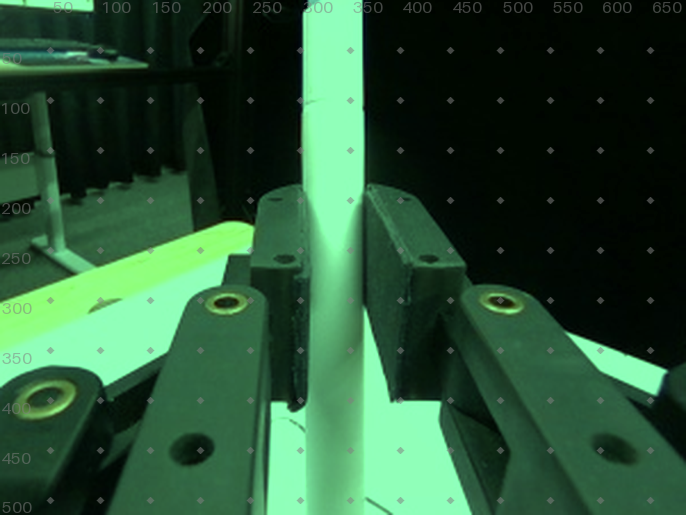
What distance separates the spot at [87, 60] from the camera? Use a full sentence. The image puts the spot at [87, 60] at a depth of 1237 millimeters.
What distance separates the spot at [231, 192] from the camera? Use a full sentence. From the viewpoint of this photo, the spot at [231, 192] is 1328 millimeters away.
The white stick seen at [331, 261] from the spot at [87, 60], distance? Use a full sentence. A straight line from the white stick seen at [331, 261] to the spot at [87, 60] would be 1425 millimeters long.
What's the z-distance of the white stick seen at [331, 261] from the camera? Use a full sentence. The white stick seen at [331, 261] lies at roughly 93 millimeters from the camera.
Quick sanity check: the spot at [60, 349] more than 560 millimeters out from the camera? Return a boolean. False
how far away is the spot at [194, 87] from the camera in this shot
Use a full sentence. The camera is separated from the spot at [194, 87] by 1414 millimeters.
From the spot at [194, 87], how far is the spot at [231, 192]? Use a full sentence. A string stretched from the spot at [194, 87] to the spot at [231, 192] would measure 359 millimeters.
